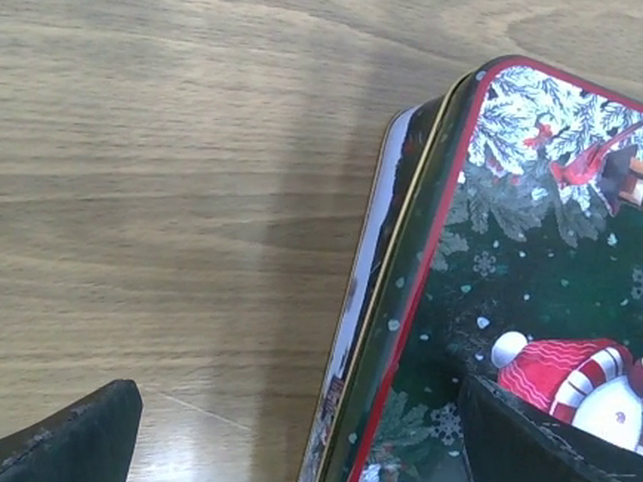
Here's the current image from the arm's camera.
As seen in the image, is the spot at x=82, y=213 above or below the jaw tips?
Above.
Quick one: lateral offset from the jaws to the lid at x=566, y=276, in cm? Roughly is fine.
Right 7 centimetres.
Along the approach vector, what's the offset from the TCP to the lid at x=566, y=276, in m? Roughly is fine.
0.03 metres.
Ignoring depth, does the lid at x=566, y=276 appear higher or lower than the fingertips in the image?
Higher.
